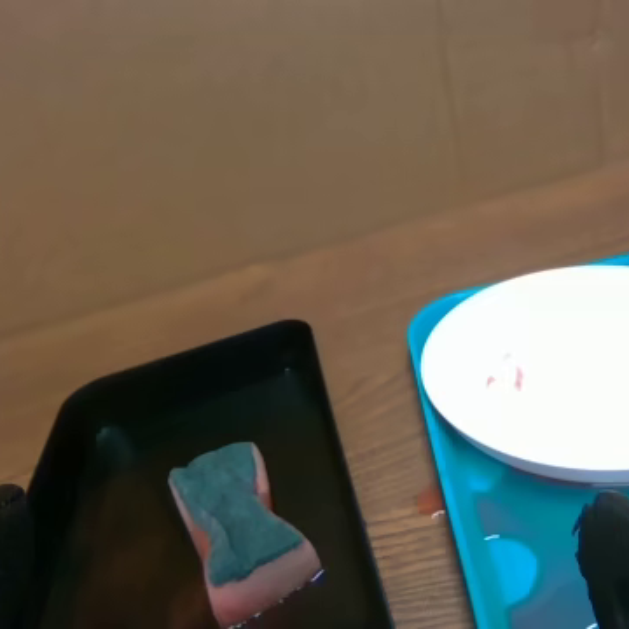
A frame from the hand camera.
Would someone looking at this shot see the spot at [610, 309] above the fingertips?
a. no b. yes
b
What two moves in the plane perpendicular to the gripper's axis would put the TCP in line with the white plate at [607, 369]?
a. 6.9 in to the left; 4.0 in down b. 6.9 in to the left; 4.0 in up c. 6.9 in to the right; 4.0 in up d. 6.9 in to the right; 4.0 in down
d
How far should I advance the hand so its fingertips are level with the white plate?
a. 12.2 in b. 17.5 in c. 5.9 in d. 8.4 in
d
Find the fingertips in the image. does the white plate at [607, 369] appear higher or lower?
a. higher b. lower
a
